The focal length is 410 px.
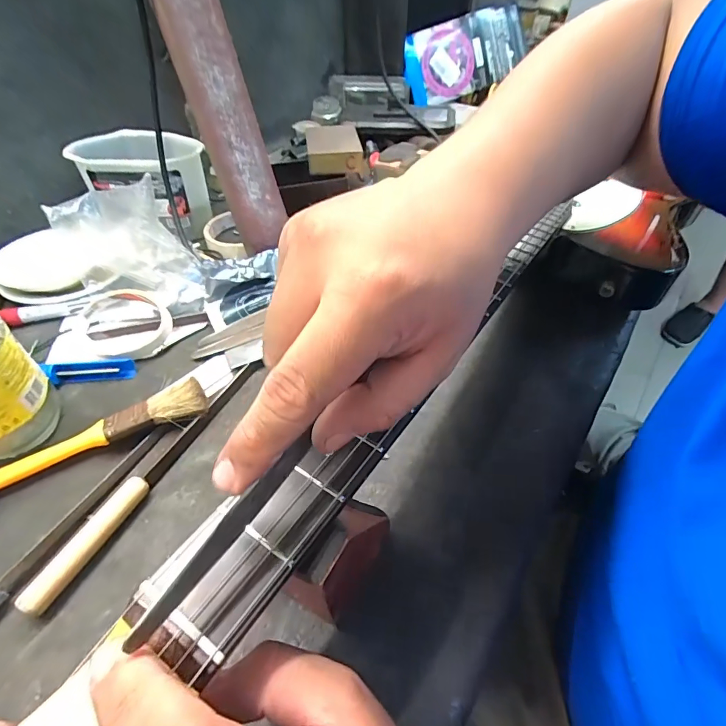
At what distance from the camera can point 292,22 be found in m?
0.578

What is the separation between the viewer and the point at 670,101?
0.264 metres

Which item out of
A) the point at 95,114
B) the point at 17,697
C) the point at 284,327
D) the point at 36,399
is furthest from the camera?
the point at 95,114

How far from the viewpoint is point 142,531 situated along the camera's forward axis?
0.911 ft

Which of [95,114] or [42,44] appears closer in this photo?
[42,44]

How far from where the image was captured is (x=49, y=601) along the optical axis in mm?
243

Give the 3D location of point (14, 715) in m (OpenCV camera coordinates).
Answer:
(-0.181, 0.183, 0.215)

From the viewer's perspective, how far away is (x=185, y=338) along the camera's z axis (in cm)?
39.9

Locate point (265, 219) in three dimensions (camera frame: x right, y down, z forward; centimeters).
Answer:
(-10.4, -15.3, 44.1)

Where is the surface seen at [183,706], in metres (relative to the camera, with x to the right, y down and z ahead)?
(-0.052, 0.100, 0.120)

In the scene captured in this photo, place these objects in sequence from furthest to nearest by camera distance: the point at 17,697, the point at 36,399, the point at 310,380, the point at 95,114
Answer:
the point at 95,114 > the point at 36,399 > the point at 17,697 > the point at 310,380

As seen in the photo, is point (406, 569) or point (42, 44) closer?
point (406, 569)

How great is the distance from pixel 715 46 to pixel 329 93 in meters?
0.608

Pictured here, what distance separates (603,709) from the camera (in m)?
0.285

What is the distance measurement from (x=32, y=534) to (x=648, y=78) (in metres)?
0.517

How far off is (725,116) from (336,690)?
35.6cm

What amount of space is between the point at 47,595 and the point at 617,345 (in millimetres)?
491

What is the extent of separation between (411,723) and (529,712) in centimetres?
20.1

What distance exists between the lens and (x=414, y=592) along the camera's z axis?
25.6 cm

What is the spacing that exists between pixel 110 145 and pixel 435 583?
1.751 ft

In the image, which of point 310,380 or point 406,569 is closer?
point 310,380

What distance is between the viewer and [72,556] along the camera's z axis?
25.8 cm

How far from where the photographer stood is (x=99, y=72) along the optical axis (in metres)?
0.434
